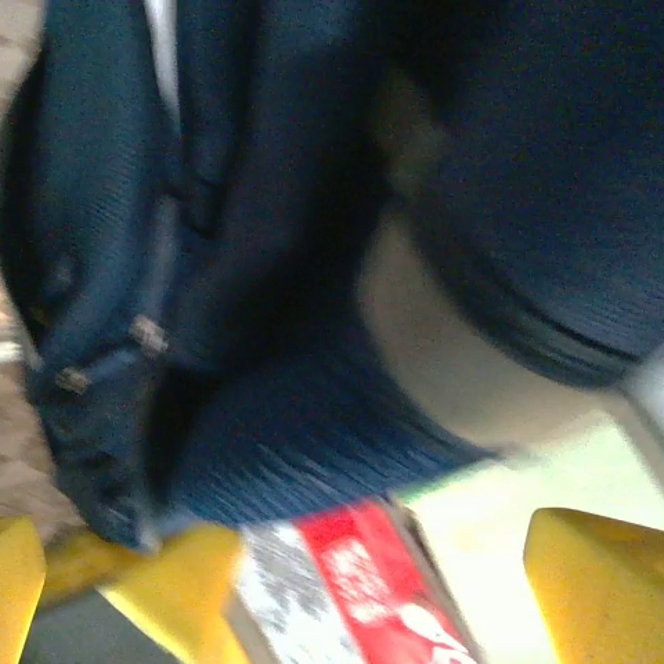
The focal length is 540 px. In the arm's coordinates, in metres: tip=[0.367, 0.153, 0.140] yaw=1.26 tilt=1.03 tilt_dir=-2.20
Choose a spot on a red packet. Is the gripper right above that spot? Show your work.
Red packet: at (394, 621)
Where the gripper would land: (606, 420)
Offset right in the image ≈ -0.080 m
Offset up in the image ≈ -0.114 m
Image right, in the arm's axes = (cos(yaw), sin(yaw)) = (cos(1.26), sin(1.26)) = (0.306, 0.952)
Image up, in the arm's axes = (-sin(yaw), cos(yaw)) = (-0.952, 0.306)
Move = offset right × image right + offset up × image up = -0.080 × (0.306, 0.952) + (-0.114) × (-0.952, 0.306) = (0.084, -0.111) m
New position = tip + move = (0.367, 0.153) + (0.084, -0.111) = (0.451, 0.042) m
Distance to move = √(0.084² + (-0.111)²) = 0.139 m
Lined up (within 0.02 m)? 0.139 ≥ 0.02, so no
